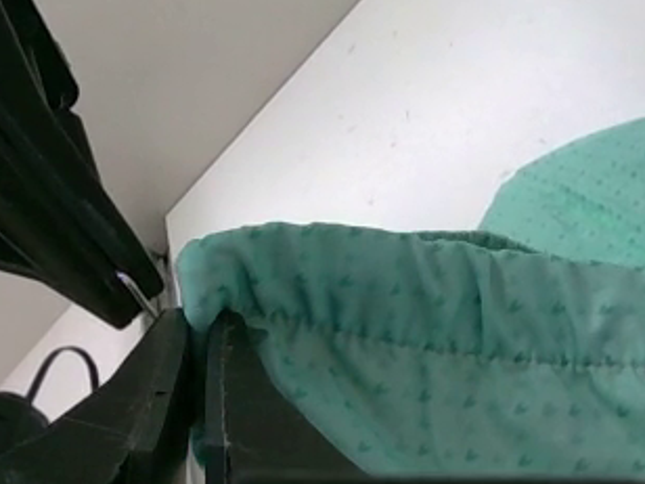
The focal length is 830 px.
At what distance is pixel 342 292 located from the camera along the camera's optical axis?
5.90 inches

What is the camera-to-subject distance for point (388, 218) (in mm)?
530

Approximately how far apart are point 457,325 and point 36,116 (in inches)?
3.57

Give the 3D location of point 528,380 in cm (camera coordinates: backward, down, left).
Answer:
(-16.1, 2.6, -3.9)

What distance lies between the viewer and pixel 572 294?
6.69 inches

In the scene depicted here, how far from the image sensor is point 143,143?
73.7 centimetres

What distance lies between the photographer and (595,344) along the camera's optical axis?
0.557ft

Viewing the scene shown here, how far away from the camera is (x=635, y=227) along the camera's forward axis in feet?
1.093

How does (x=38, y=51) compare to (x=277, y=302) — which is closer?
(x=277, y=302)

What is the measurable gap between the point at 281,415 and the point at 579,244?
27.4 centimetres

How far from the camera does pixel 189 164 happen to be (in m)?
0.762

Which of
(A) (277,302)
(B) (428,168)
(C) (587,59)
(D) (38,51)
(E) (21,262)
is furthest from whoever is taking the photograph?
(B) (428,168)

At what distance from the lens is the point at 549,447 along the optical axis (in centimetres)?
16.0

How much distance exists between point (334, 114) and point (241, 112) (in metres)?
0.130

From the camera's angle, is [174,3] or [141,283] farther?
[174,3]

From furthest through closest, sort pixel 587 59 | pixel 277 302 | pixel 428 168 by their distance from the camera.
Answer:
1. pixel 428 168
2. pixel 587 59
3. pixel 277 302

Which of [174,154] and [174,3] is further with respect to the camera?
[174,154]

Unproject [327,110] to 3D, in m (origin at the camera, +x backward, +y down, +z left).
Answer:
(-0.651, -0.104, -0.003)

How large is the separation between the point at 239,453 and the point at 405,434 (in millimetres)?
75

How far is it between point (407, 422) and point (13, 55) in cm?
10.4

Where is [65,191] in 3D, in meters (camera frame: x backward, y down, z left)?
(-0.157, -0.010, 0.050)

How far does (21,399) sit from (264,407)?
1.569 feet

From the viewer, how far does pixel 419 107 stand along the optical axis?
0.562 metres
